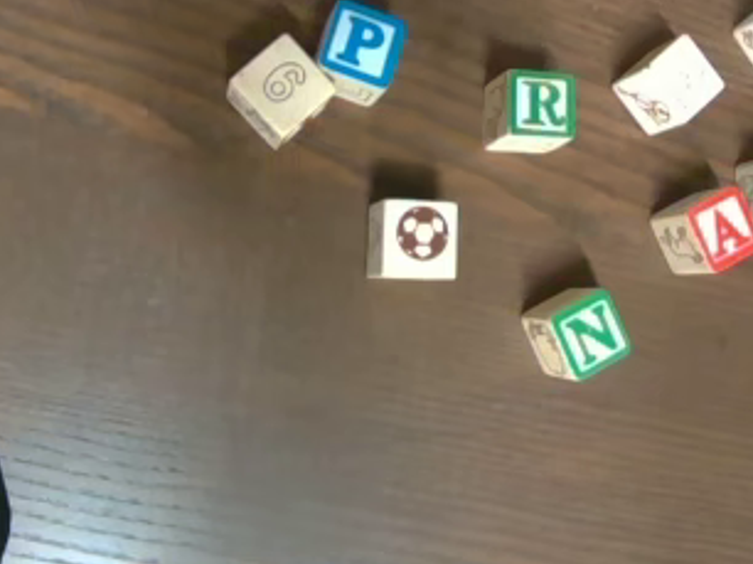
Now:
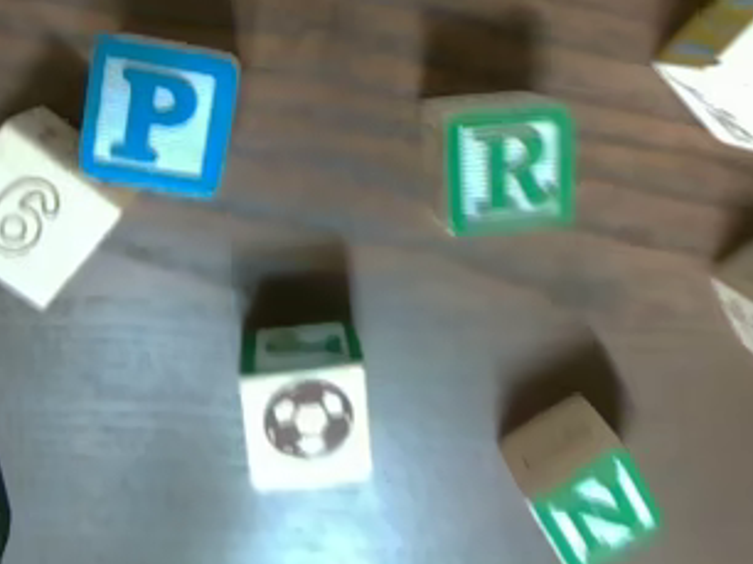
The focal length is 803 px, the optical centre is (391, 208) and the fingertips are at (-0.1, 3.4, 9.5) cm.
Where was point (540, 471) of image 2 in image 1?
[553, 308]
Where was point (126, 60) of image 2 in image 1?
[352, 12]
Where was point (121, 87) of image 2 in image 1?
[347, 24]
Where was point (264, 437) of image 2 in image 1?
[395, 241]
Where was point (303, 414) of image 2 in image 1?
[420, 229]
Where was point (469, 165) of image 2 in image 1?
[521, 97]
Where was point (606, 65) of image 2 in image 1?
[586, 84]
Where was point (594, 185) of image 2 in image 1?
[580, 153]
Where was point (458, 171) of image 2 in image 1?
[515, 100]
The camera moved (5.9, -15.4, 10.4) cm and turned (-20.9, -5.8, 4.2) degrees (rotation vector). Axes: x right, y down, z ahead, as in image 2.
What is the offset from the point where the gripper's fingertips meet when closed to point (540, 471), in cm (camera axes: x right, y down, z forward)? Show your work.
In image 1: (553, 308)
Lens distortion: small
With the camera's turn undone = (553, 308) rotated by (20.9, 5.8, -4.2) degrees = (642, -7)
Shift in y = -7 - 471 = -478 px
Pixels from centre = -7 - 208 = -215 px
Depth = (focal length * move down - pixels from centre * move ahead) / shift = (803 * (-15.4) - (-215) * 10.4) / (-478) = (-12366.2 - (-2236)) / (-478) = -10130.2 / (-478) = 21.2 cm
Right of the camera = (x - centre x) * depth / focal length = (540 - 391) * 21.2 / 803 = 3.9 cm
Down from the camera = (y - centre y) * depth / focal length = (471 - 208) * 21.2 / 803 = 6.9 cm
Offset = (right, down, depth) - fingertips = (3.9, 6.9, 21.2) - (-0.1, 3.4, 9.5) = (4.0, 3.5, 11.7) cm
Between the fingers? no
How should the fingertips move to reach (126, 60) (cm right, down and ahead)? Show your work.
In image 1: (352, 12)
Lens distortion: small
With the camera's turn undone = (352, 12) rotated by (20.9, 5.8, -4.2) degrees = (406, -345)
Shift in y = -345 - 60 = -405 px
Pixels from centre = -345 - 208 = -553 px
Depth = (focal length * move down - pixels from centre * move ahead) / shift = (803 * (-15.4) - (-553) * 10.4) / (-405) = (-12366.2 - (-5751.2)) / (-405) = -6615 / (-405) = 16.3 cm
Right of the camera = (x - centre x) * depth / focal length = (126 - 391) * 16.3 / 803 = -5.4 cm
Down from the camera = (y - centre y) * depth / focal length = (60 - 208) * 16.3 / 803 = -3.0 cm
Offset = (right, down, depth) - fingertips = (-5.4, -3.0, 16.3) - (-0.1, 3.4, 9.5) = (-5.3, -6.4, 6.8) cm
Between the fingers? no
